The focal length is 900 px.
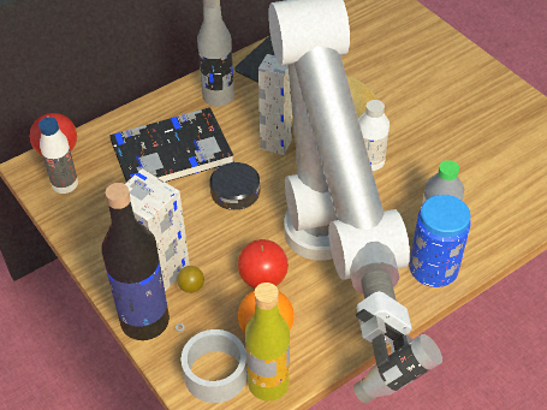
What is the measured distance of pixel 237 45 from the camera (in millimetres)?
2127

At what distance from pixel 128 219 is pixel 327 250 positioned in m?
0.378

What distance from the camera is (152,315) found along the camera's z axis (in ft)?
4.331

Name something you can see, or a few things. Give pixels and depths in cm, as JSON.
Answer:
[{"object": "bottle", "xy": [57, 156], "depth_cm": 148.3}]

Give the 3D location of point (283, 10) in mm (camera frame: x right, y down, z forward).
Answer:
(13, -268, 1246)

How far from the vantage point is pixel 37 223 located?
151.1 cm

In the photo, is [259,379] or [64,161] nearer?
[259,379]

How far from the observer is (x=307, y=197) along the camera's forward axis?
1375 mm

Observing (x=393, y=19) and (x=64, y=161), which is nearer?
(x=64, y=161)

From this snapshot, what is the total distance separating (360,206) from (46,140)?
0.533 m

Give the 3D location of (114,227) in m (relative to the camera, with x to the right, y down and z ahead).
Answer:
(-0.210, 0.030, 1.193)

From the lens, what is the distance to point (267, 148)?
5.272 ft

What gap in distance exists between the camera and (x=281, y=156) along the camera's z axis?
5.258ft

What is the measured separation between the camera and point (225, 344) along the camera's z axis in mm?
1328

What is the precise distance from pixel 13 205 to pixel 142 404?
0.529 metres

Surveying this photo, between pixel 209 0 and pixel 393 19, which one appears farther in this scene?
pixel 393 19

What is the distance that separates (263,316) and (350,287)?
0.978 ft

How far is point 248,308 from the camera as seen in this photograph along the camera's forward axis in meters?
1.315
